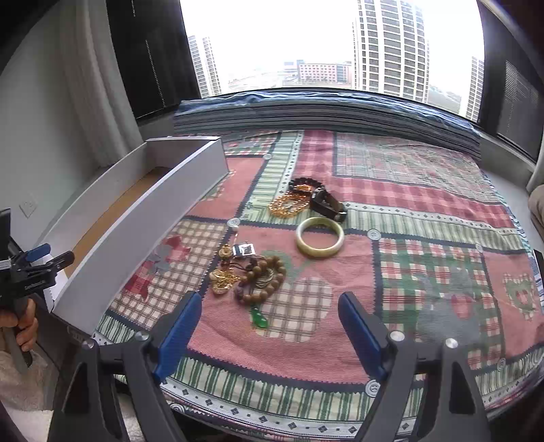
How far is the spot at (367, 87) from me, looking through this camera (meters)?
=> About 0.578m.
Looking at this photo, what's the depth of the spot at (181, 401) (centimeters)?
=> About 17.7cm.
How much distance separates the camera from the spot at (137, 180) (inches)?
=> About 21.8in.
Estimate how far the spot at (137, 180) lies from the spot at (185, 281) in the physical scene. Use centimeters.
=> About 45.6cm.
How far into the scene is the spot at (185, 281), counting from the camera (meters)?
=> About 0.302m.
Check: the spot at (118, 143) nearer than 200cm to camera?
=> Yes.
